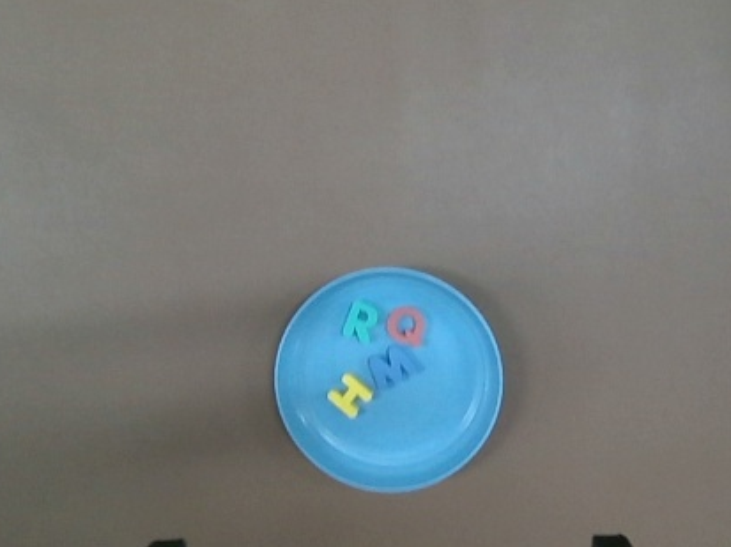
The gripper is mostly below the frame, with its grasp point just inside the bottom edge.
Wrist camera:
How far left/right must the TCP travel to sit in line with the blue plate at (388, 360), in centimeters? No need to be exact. Approximately 3 centimeters left.
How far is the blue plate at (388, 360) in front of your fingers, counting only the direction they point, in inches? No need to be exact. Approximately 17 inches.
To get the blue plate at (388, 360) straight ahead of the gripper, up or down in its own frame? You'd move down.
